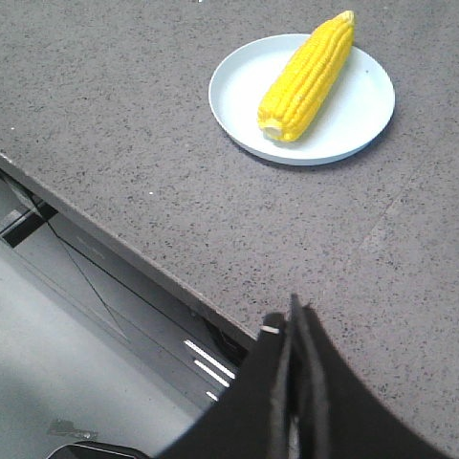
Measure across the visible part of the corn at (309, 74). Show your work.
Real span ≈ 4.8 cm
Endpoints: (290, 60), (331, 89)
Apparent span = √((331 − 290)² + (89 − 60)²) = 50 px
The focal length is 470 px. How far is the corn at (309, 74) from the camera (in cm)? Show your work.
Distance = focal length × real span / apparent span = 470 × 4.8 / 50 = 45.1 cm
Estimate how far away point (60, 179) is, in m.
0.42
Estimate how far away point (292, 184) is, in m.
0.43
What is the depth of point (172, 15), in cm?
57.2
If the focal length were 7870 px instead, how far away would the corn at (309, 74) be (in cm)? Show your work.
Distance = focal length × real span / apparent span = 7870 × 4.8 / 50 = 755.5 cm
